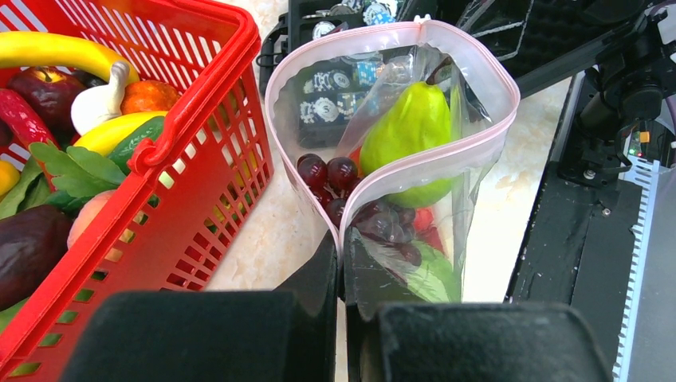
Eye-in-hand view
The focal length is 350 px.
Comparing the spot at pixel [233, 299] and the zipper at [431, 153], the smaller distance from the camera belongs to the spot at pixel [233, 299].
Between the spot at pixel [639, 156] and the green pear at [410, 128], the one more in the foreground is the green pear at [410, 128].
The distance between the lens and the spot at pixel [548, 321] is 1.3 inches.
